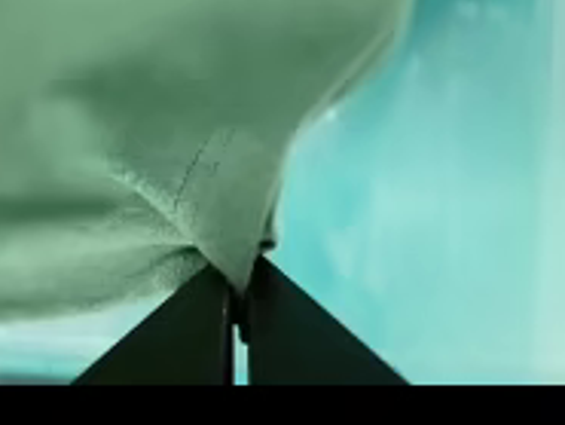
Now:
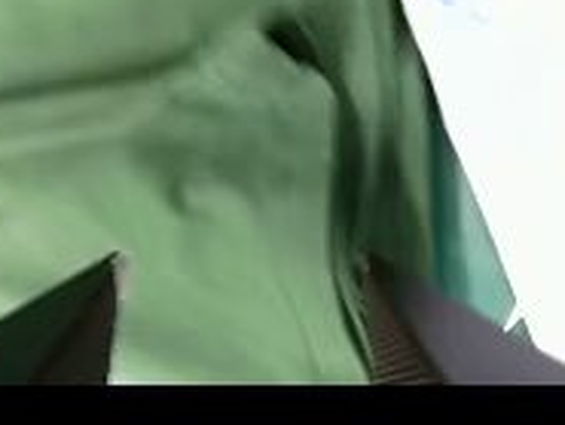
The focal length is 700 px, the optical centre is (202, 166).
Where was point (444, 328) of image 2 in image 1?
on the gripper
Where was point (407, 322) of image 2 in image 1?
on the gripper
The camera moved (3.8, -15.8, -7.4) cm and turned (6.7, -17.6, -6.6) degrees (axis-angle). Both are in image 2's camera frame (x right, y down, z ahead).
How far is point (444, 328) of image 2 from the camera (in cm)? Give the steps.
Match in image 1: it moves with the camera, so can't triangulate
Depth ≈ 12.8 cm
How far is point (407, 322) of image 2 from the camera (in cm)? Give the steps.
Match in image 1: it moves with the camera, so can't triangulate
Depth ≈ 14.2 cm
